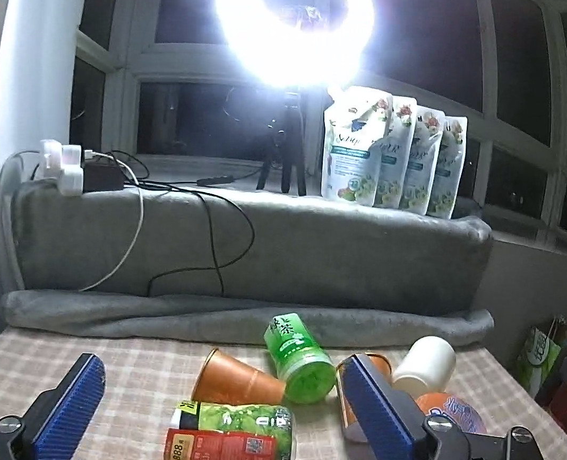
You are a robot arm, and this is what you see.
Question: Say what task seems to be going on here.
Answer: The gripper seems to be getting ready to pick up one of the containers lying on the checked cloth.

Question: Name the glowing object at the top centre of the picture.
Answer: It is a bright ring light.

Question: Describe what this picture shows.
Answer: A two-fingered gripper reaches over a checked cloth holding cups, a green bottle and other containers, with a grey padded surface, pouches and a bright light by the windows behind.

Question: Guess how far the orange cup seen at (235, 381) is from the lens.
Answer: 11.3 in

